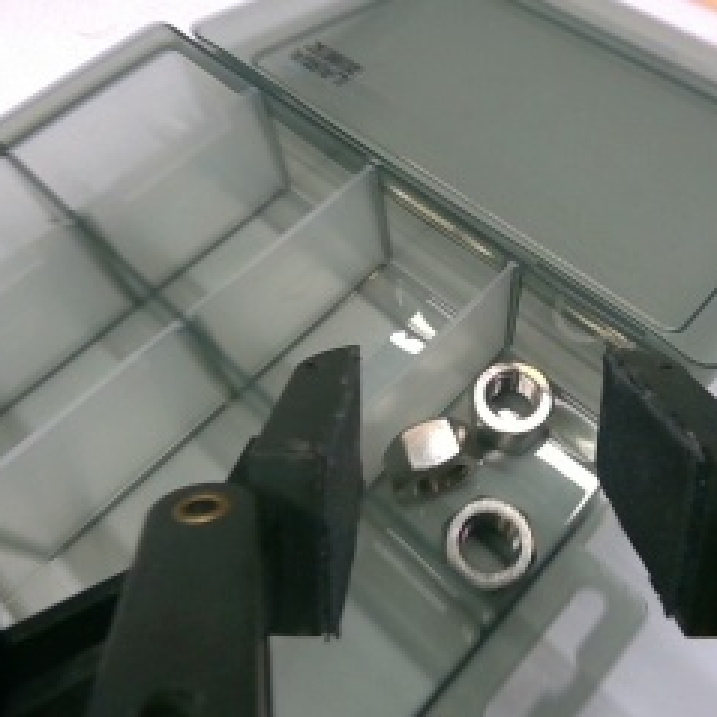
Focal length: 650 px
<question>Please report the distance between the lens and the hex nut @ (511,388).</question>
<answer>178 millimeters</answer>
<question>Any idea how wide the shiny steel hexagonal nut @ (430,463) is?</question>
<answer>21 millimeters</answer>
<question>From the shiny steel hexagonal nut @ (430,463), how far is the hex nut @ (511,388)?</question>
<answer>33 millimeters</answer>
